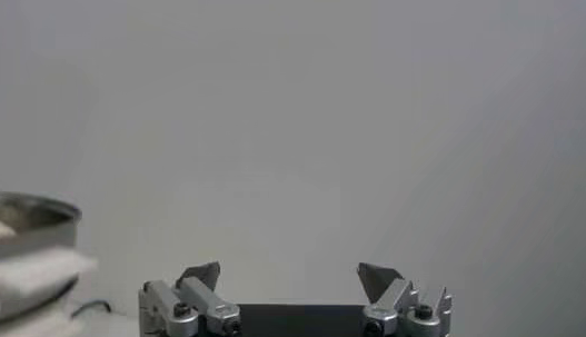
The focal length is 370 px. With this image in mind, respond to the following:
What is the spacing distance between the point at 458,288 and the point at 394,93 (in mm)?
290

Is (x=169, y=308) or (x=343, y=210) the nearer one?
(x=169, y=308)

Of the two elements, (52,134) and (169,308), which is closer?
(169,308)

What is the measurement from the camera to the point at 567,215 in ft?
1.632

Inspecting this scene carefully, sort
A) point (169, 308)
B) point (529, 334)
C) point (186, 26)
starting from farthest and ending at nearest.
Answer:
point (186, 26), point (529, 334), point (169, 308)

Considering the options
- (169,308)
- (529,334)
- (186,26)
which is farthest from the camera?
(186,26)

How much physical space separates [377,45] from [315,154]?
178mm

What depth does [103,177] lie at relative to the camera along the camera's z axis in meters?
0.612

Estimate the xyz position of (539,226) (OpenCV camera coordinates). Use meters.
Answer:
(0.332, 0.078, 0.503)

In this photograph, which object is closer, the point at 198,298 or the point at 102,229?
the point at 198,298

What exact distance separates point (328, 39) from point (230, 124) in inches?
7.61

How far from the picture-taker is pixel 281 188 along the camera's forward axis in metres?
0.559

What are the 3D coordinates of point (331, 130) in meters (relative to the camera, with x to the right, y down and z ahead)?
(0.056, -0.055, 0.546)

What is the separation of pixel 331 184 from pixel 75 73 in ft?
1.588

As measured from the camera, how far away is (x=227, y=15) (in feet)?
1.875

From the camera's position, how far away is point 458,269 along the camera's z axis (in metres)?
0.519

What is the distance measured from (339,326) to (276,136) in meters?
0.428

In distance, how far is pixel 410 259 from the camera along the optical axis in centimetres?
52.9

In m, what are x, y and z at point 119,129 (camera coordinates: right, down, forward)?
(-0.296, -0.066, 0.606)

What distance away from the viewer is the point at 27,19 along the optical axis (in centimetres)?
63.7

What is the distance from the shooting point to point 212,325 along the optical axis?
0.140 m

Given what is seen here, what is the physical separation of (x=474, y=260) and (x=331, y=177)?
0.229 metres

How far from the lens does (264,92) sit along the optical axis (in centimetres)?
56.3
